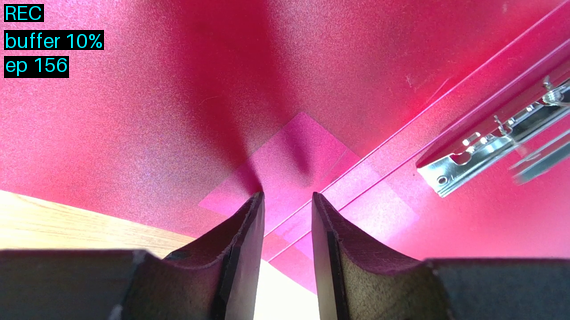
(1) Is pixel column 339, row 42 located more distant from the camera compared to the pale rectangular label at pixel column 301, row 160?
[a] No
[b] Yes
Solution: a
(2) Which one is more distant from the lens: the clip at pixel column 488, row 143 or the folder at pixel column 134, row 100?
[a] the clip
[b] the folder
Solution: a
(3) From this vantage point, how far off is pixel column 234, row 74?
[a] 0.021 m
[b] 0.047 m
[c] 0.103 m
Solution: c
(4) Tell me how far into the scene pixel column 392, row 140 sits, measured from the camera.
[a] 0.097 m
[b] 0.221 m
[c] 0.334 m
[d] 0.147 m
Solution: d
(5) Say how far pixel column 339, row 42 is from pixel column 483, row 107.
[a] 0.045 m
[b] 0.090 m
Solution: b
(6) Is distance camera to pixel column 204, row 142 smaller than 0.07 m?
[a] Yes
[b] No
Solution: b
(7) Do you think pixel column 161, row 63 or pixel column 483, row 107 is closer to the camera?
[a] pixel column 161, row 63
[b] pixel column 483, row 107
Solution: a
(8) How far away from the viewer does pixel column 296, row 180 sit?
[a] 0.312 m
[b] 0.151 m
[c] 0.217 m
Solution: b
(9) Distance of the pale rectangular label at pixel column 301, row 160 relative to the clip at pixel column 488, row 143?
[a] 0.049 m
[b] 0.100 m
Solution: b
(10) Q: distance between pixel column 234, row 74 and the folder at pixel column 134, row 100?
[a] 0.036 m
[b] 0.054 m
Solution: a
